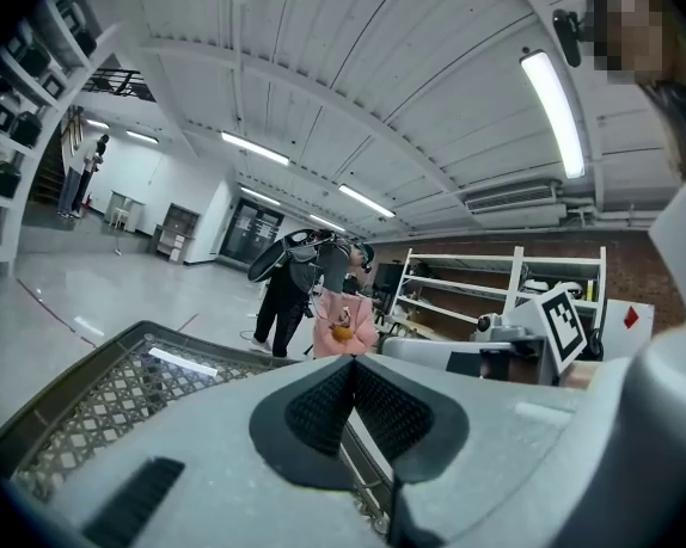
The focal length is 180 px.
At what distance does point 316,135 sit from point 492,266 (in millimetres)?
3472

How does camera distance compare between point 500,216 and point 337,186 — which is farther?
point 337,186

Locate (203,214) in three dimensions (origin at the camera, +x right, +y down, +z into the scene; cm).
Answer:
(-345.4, -143.3, 372.9)

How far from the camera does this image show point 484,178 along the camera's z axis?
1.952 metres

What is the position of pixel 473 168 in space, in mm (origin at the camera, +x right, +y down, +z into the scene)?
(1791, -1441, 1901)

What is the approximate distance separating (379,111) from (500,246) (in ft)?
9.292

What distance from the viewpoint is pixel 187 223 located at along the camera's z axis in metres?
3.542

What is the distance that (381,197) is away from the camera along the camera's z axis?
12.139 ft

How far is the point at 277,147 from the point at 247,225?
9.436 ft

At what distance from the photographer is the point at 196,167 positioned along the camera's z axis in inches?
133.46

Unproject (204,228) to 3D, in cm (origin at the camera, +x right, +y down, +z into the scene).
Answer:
(-367.1, -116.3, 407.8)

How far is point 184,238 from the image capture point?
3.516 metres

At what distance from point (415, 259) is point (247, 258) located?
15.502 ft

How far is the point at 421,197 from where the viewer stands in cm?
313.4

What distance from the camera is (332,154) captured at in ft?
9.108

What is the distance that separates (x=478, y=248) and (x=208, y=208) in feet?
20.104

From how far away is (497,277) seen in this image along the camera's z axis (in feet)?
7.805

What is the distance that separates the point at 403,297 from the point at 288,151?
3610 mm

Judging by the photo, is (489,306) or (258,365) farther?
(489,306)

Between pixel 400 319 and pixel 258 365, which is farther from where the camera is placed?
pixel 400 319

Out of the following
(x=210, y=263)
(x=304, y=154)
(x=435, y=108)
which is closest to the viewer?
(x=435, y=108)

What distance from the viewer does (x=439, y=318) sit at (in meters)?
3.140

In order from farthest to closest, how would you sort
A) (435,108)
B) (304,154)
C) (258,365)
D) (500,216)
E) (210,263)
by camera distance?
(210,263)
(304,154)
(500,216)
(435,108)
(258,365)
